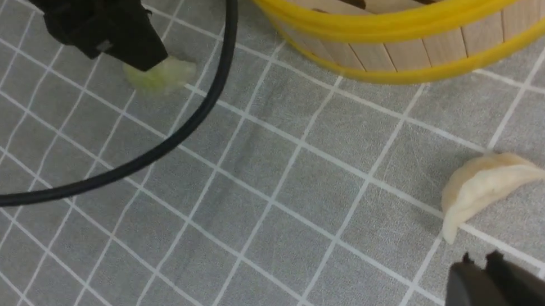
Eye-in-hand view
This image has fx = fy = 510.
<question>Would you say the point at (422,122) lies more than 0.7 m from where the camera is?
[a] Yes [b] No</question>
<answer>[b]</answer>
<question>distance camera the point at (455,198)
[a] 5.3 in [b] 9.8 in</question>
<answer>[b]</answer>
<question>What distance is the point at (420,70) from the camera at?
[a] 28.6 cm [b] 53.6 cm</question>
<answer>[a]</answer>
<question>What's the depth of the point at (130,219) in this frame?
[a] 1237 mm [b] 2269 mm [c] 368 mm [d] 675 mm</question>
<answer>[c]</answer>
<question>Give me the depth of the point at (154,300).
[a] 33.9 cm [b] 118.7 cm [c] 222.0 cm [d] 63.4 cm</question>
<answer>[a]</answer>
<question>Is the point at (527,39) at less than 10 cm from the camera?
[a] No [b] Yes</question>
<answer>[a]</answer>
